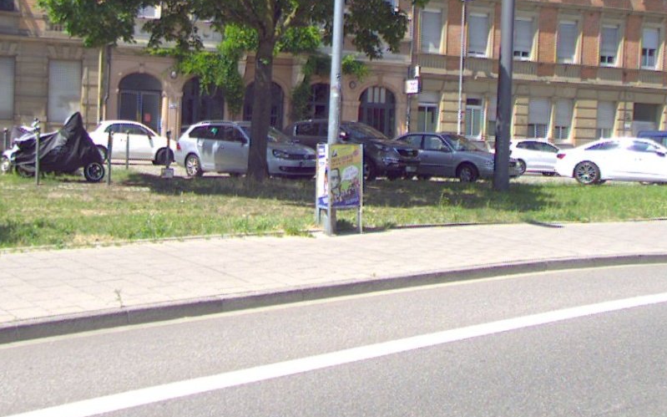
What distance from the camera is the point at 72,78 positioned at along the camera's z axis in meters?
30.6

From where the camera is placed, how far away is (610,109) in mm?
40654

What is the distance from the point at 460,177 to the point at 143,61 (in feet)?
49.8

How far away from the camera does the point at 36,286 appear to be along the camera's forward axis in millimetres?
7268

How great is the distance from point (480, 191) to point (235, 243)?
32.0 feet

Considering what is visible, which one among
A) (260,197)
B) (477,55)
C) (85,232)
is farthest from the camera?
(477,55)

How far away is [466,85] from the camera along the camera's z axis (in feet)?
122

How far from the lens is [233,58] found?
3204 centimetres

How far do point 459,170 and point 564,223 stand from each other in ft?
25.1

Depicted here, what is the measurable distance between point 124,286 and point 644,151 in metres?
21.4

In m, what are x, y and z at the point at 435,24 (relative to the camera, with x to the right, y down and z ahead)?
(4.32, -7.71, 36.57)

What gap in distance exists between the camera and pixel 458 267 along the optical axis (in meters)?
9.85

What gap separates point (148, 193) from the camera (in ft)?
49.9

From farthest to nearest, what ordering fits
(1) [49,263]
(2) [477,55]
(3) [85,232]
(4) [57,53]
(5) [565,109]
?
(5) [565,109], (2) [477,55], (4) [57,53], (3) [85,232], (1) [49,263]

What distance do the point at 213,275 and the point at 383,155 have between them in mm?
13033

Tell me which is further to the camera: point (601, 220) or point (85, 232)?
point (601, 220)

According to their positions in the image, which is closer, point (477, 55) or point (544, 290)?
point (544, 290)

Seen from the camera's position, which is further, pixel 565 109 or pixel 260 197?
pixel 565 109

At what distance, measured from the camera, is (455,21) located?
36.7m

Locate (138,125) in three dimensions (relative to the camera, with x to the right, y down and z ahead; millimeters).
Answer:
(-7058, -2855, 29332)

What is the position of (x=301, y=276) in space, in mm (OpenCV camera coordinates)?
(-352, 672, 8690)

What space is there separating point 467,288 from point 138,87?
975 inches

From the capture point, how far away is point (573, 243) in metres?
12.4
